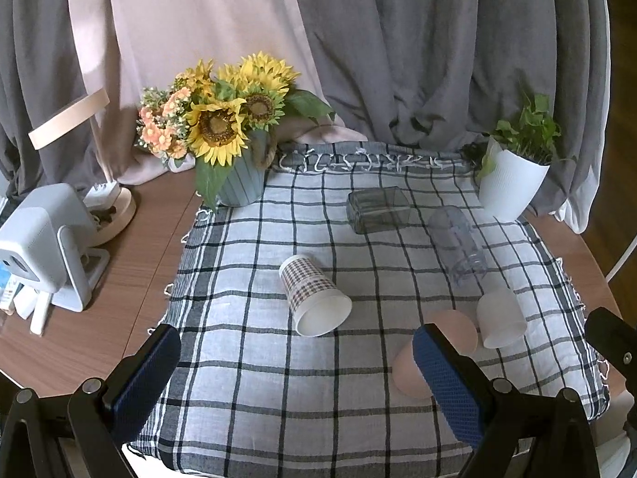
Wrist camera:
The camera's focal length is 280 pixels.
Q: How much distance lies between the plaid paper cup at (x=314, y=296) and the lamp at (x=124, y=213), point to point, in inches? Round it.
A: 18 in
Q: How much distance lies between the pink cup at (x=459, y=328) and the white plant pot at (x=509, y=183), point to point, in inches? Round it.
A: 14 in
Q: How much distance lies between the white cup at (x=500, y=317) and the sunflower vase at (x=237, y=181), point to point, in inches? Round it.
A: 18 in
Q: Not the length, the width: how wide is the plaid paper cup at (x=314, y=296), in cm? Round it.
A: 6 cm
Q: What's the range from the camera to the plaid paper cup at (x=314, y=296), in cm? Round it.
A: 31 cm
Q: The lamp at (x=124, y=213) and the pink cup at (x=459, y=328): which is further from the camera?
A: The lamp
